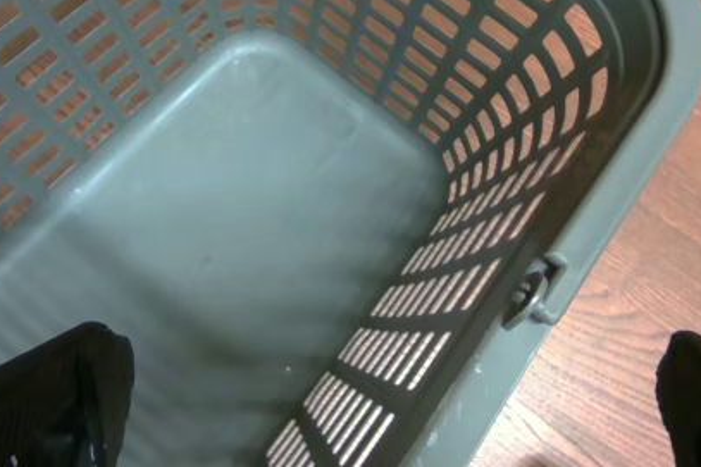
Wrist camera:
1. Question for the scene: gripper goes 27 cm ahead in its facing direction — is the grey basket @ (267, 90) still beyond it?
Yes
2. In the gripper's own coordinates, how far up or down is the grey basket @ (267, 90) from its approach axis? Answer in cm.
Down by 8.1 cm
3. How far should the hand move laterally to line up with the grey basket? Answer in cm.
Left by 10.1 cm
